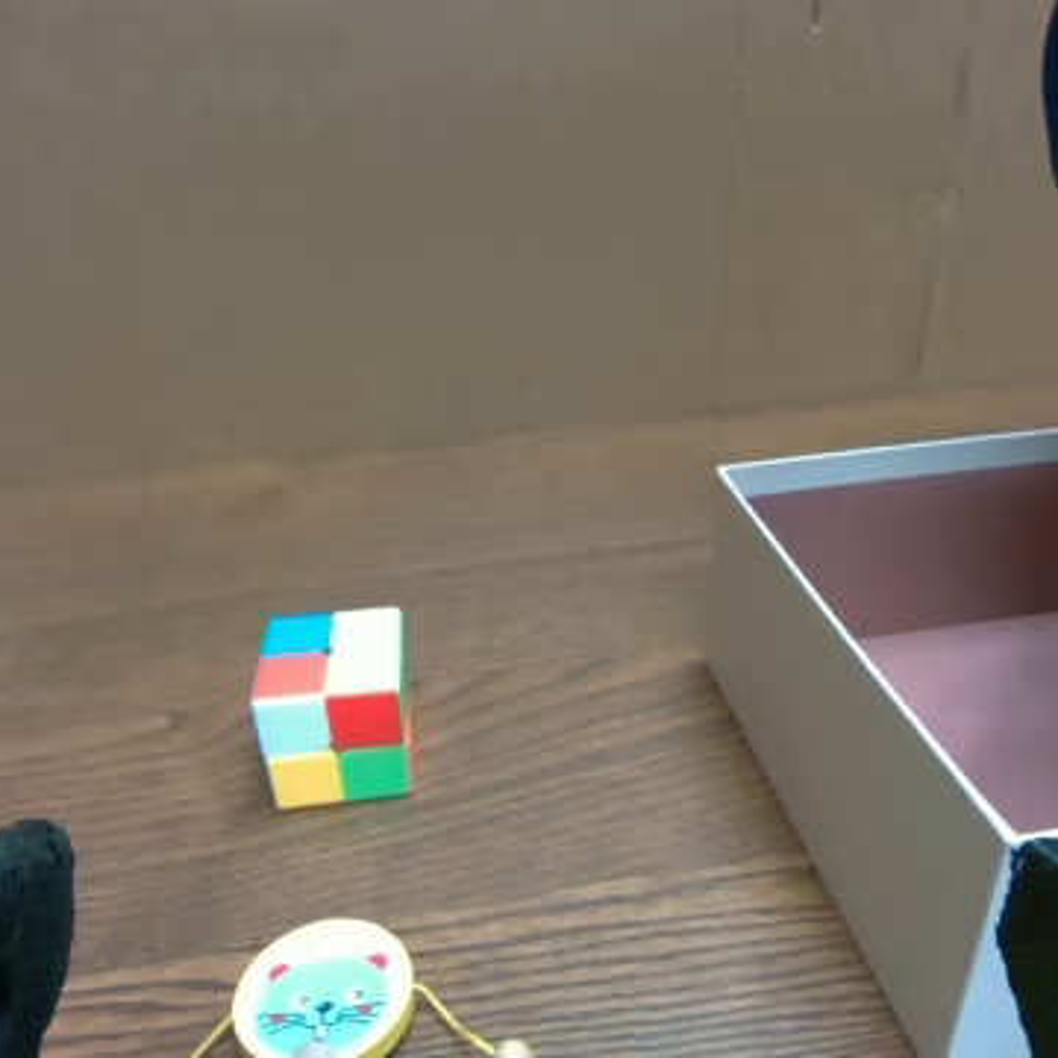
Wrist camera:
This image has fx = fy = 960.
Does the cube at x=327, y=677 span more than 0.04 m in width?

yes

Going by the photo, to move the box at x=974, y=586 to where the cube at x=327, y=677 is, would you go right or left?

left

